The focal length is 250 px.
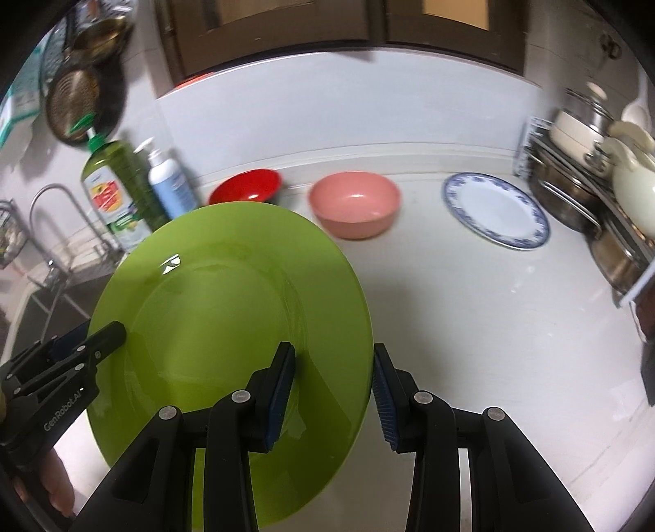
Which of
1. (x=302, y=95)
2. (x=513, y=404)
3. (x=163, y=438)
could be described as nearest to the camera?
(x=163, y=438)

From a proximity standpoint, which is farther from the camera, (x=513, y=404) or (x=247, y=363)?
(x=513, y=404)

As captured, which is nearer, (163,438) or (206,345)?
(163,438)

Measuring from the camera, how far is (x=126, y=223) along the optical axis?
0.315m

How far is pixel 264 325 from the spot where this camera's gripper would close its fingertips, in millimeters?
41

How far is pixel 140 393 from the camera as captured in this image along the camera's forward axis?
121 millimetres

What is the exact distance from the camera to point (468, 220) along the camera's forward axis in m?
0.339

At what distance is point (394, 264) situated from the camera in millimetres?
309

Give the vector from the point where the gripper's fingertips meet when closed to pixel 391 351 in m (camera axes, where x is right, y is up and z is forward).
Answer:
(0.059, -0.033, 0.111)

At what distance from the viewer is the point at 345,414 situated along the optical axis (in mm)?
96

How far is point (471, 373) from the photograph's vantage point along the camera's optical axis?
21.4cm

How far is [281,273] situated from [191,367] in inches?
3.22

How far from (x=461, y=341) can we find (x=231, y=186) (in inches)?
15.59

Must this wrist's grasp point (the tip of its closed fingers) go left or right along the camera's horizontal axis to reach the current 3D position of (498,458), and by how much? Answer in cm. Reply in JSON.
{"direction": "right", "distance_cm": 4.4}

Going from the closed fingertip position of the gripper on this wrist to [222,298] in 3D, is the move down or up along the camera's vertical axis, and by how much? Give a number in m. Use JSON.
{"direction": "up", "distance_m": 0.026}

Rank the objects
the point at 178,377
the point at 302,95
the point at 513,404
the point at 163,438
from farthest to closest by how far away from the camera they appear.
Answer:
the point at 302,95 → the point at 513,404 → the point at 178,377 → the point at 163,438

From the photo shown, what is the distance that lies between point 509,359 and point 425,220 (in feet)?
0.757

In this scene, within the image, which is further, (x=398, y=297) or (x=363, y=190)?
(x=363, y=190)

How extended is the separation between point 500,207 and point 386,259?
10.41 inches

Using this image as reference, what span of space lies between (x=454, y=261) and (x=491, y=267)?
2.24 inches

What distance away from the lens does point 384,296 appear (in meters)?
0.281

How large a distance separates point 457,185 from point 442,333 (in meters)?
0.299

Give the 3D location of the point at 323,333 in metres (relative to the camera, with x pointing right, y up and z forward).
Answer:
(-0.004, -0.025, 0.118)

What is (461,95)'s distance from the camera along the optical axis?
0.321 meters

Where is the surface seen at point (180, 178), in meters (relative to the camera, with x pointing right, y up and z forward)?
(-0.257, 0.176, 0.350)

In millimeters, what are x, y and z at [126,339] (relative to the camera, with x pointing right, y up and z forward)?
(-154, -44, 140)

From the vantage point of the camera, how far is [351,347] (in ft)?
0.362
